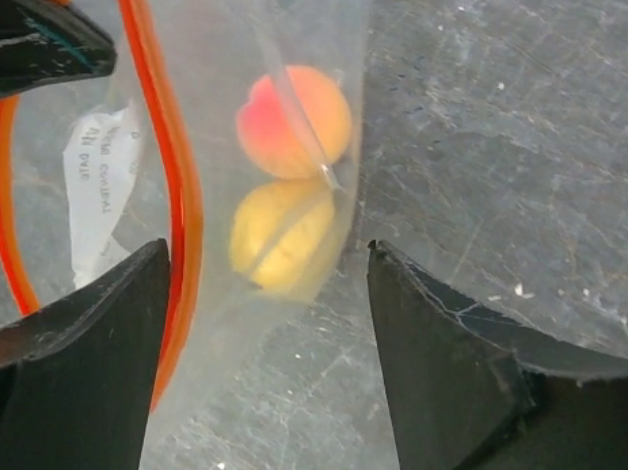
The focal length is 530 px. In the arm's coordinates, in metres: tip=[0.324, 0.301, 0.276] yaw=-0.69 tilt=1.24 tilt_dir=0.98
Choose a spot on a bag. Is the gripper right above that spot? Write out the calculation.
Bag: pixel (217, 144)
Where the gripper would land: (362, 323)
Error right in the image: about -0.116 m
Error up in the image: about 0.155 m
Image right, in the arm's axes = (cos(yaw), sin(yaw)) = (cos(-0.69), sin(-0.69)) = (0.771, -0.637)
Image up, in the arm's axes = (-sin(yaw), cos(yaw)) = (0.637, 0.771)
Move = error right * image right + error up * image up = -0.116 * (0.771, -0.637) + 0.155 * (0.637, 0.771) = (0.009, 0.193) m
Goal = tip + move = (0.324, 0.301) + (0.009, 0.193) = (0.333, 0.494) m
Distance to move = sqrt(0.009^2 + 0.193^2) = 0.193 m
Lined up (within 0.02 m)? 0.193 >= 0.02, so no
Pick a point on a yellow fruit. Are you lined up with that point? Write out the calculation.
Yellow fruit: pixel (281, 222)
Where the gripper would land: (362, 323)
Error right in the image: about -0.055 m
Error up in the image: about 0.074 m
Image right, in the arm's axes = (cos(yaw), sin(yaw)) = (cos(-0.69), sin(-0.69)) = (0.771, -0.637)
Image up, in the arm's axes = (-sin(yaw), cos(yaw)) = (0.637, 0.771)
Move = error right * image right + error up * image up = -0.055 * (0.771, -0.637) + 0.074 * (0.637, 0.771) = (0.005, 0.092) m
Goal = tip + move = (0.324, 0.301) + (0.005, 0.092) = (0.329, 0.393) m
Distance to move = sqrt(0.005^2 + 0.092^2) = 0.092 m
Lined up (within 0.02 m)? 0.092 >= 0.02, so no
